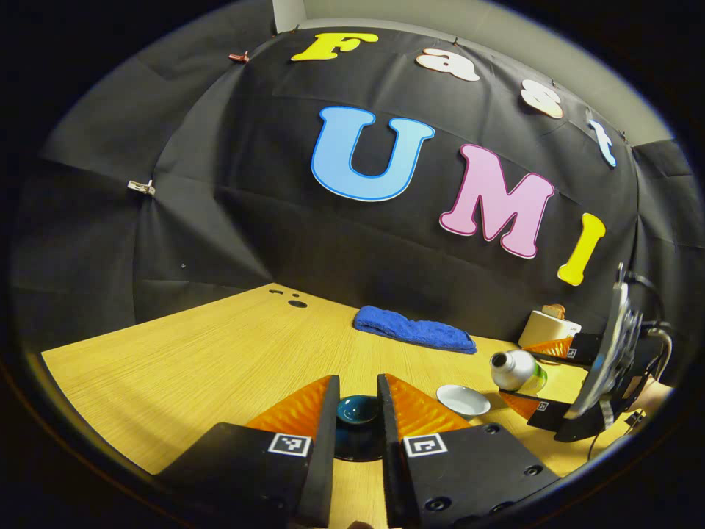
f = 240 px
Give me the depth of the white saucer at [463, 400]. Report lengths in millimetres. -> 246 millimetres
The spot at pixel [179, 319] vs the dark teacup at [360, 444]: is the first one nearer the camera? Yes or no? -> No
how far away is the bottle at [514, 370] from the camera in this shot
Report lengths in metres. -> 0.213 metres
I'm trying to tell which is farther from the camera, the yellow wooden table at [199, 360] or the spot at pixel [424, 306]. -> The spot at pixel [424, 306]
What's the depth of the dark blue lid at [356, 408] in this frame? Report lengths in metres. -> 0.110 metres
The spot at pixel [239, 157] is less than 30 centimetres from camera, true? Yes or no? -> No
